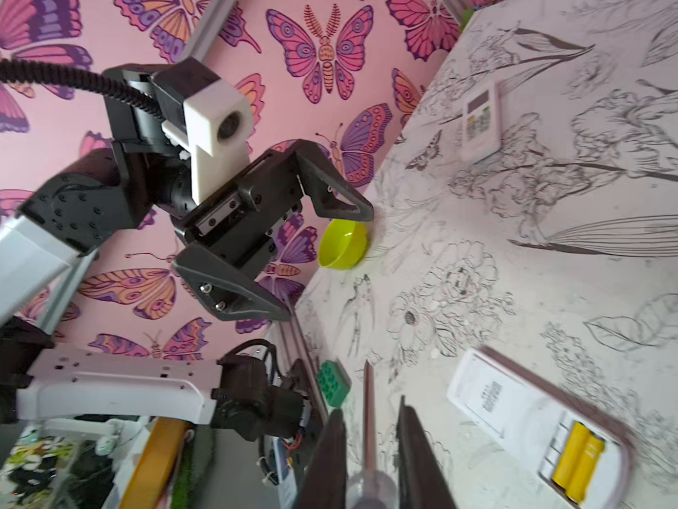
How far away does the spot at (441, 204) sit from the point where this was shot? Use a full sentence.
The camera is separated from the spot at (441, 204) by 48.2 cm.
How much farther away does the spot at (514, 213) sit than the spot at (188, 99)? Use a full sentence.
Subtracting the depth of the spot at (188, 99) from that of the spot at (514, 213) gives 17.9 cm.
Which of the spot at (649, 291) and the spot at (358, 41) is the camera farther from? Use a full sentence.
Between the spot at (649, 291) and the spot at (358, 41), the greater distance from the camera belongs to the spot at (358, 41).
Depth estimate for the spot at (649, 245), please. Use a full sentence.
In camera coordinates, the spot at (649, 245) has a depth of 24.5 cm.
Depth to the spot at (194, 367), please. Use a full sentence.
In this image, the depth of the spot at (194, 367) is roughly 46.9 cm.
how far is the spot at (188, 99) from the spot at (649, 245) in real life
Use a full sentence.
The segment joining the spot at (649, 245) and the spot at (188, 99) has a length of 34.7 cm.
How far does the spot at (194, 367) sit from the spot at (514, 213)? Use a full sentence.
The estimated distance from the spot at (194, 367) to the spot at (514, 213) is 44.7 cm.
